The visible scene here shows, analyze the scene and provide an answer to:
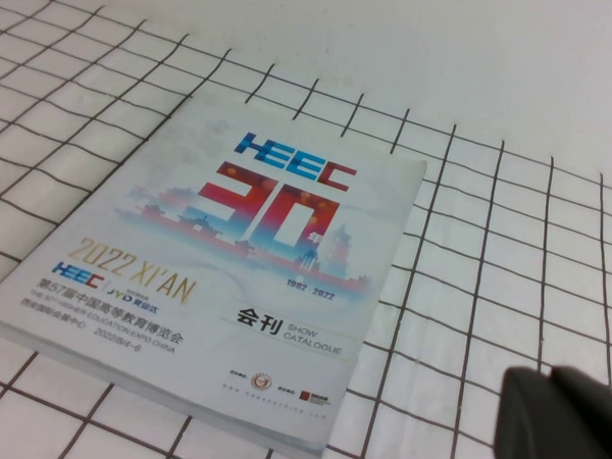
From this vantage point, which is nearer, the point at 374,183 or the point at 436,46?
the point at 374,183

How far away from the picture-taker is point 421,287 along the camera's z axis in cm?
45.2

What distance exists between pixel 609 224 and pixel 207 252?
1.185 feet

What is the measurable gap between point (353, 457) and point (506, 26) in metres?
0.399

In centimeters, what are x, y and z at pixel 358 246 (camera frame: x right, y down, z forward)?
(3.9, 1.2, 45.8)

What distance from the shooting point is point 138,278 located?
0.394 m

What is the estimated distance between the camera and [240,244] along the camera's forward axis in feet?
1.421

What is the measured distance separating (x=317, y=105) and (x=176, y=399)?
1.145 ft

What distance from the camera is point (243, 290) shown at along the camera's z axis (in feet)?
1.324

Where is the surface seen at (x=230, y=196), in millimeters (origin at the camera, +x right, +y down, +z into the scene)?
(-57, -25, 468)

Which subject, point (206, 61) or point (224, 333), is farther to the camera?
point (206, 61)

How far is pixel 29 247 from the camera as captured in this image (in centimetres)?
40.8

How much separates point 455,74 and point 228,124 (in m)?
0.224

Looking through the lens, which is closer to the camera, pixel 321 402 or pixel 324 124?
pixel 321 402

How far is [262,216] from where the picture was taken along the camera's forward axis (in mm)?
459

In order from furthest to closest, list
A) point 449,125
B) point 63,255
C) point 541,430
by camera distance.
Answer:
point 449,125, point 63,255, point 541,430

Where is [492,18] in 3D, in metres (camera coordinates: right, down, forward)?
(0.163, -0.184, 0.554)

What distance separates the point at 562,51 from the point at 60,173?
16.98 inches

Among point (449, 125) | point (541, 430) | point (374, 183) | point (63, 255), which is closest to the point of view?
point (541, 430)

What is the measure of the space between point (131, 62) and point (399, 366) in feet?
1.272

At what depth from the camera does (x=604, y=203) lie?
1.895 feet

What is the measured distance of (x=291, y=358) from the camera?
373 millimetres

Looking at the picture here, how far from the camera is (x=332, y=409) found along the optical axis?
357 millimetres
